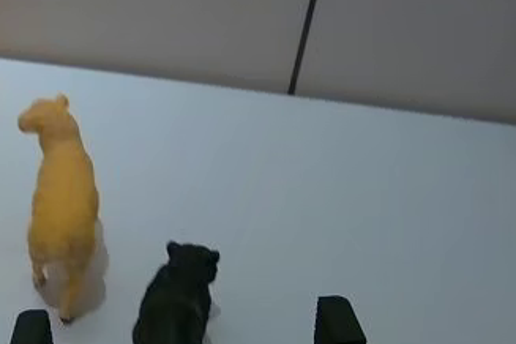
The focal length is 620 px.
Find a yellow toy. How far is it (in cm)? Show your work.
Pixel: (65, 201)
Edges: (54, 98), (70, 320)
Size in the image = sqrt((70 - 54)^2 + (320 - 98)^2) = 223 px
Real size ≈ 10.0 cm
Depth = focal length * real size / size in the image = 620 * 10.0 / 223 = 27.8 cm
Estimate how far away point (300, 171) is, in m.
0.380
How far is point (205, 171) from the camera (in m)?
0.370
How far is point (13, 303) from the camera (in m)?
0.278
